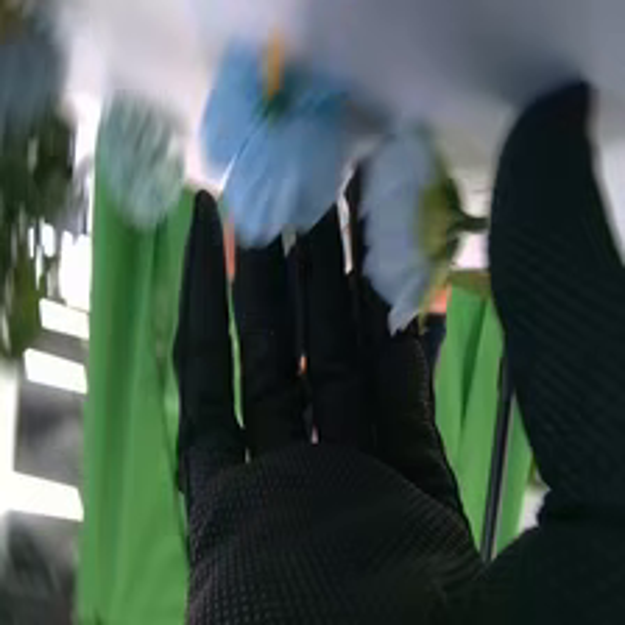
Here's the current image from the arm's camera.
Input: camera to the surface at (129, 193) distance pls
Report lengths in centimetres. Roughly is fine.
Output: ~16 centimetres.
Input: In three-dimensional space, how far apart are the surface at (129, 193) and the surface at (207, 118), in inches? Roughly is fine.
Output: ~4 inches.
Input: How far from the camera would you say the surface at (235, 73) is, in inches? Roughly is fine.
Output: ~4 inches.
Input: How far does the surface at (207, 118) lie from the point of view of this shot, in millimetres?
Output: ~94 millimetres.
